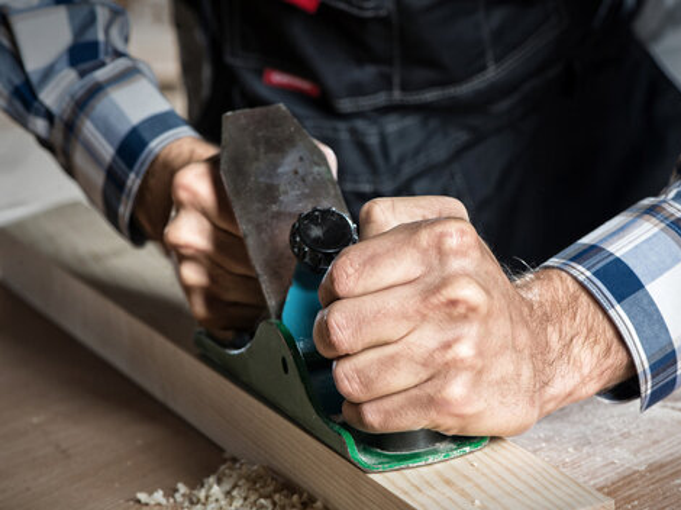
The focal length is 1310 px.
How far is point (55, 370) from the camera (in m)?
0.878
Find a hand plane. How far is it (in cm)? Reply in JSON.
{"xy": [289, 284], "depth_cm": 69.6}
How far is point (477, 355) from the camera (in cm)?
60.7
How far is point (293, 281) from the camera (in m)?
0.686
